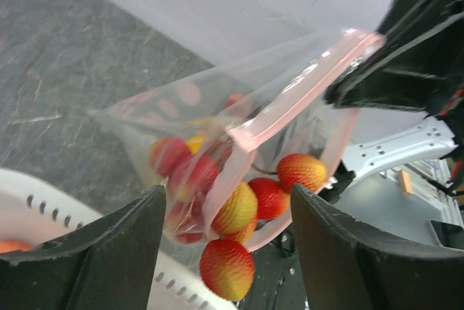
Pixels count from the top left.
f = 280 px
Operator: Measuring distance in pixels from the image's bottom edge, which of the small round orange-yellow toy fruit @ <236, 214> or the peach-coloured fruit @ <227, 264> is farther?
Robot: The small round orange-yellow toy fruit
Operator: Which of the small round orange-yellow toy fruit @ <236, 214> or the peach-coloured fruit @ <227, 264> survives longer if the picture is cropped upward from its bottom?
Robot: The small round orange-yellow toy fruit
